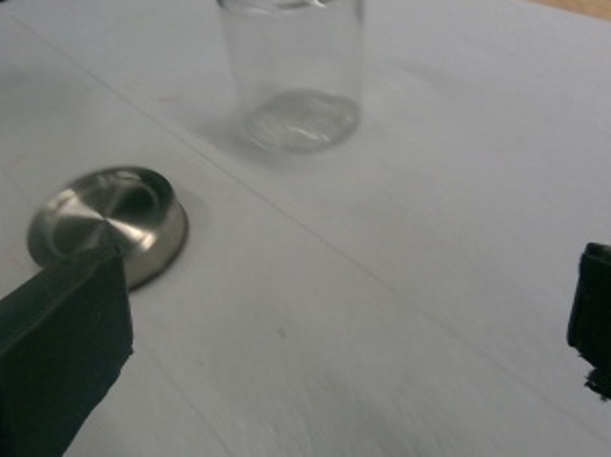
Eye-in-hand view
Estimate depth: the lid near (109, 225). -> 0.219 m, roughly.
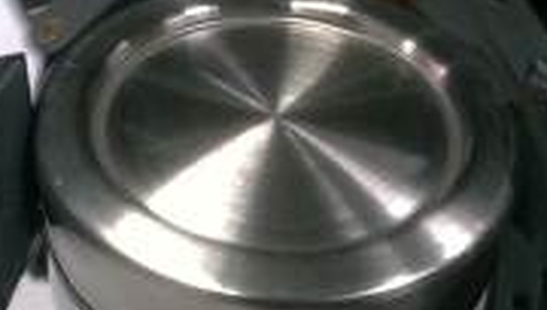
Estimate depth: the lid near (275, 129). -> 0.094 m, roughly.
